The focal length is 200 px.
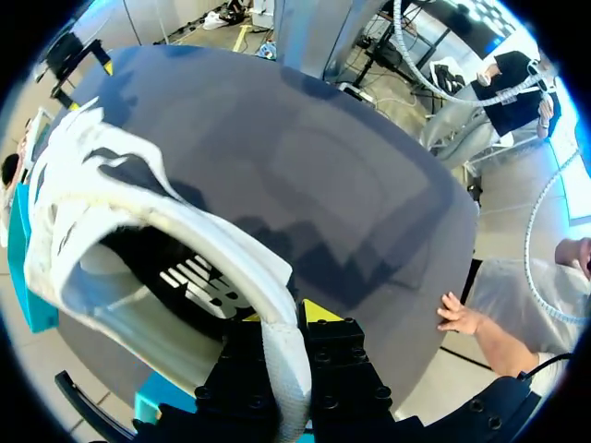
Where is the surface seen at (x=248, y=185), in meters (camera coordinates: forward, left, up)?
(0.310, 0.074, 0.067)

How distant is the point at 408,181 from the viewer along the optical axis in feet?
1.196

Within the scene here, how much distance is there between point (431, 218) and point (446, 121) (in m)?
1.115

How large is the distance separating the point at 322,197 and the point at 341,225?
2.28 inches

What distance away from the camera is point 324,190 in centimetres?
32.9

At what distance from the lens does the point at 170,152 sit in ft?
0.960

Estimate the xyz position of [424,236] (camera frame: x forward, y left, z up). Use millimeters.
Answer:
(357, -283, -23)

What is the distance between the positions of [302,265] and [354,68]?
75.14 inches

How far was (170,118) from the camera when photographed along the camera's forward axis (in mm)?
298

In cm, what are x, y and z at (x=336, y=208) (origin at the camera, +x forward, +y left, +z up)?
(32.9, -7.3, 3.1)

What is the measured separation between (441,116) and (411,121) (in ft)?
1.758

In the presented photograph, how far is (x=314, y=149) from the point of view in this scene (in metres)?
0.336

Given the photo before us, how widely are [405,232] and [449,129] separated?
125.8cm

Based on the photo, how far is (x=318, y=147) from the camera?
33.7 centimetres

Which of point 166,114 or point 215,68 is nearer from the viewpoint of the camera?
point 166,114

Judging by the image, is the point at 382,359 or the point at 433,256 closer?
the point at 382,359

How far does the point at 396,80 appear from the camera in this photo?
143.8 centimetres

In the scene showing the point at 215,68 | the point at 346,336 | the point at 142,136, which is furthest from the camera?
the point at 215,68

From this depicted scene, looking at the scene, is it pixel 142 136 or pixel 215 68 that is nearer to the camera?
pixel 142 136

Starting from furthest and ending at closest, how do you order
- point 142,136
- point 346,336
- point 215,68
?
point 215,68 → point 142,136 → point 346,336

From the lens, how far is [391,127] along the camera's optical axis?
0.376 m

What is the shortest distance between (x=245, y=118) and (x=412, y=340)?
0.588 metres

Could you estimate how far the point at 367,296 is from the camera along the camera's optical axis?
32.1 cm
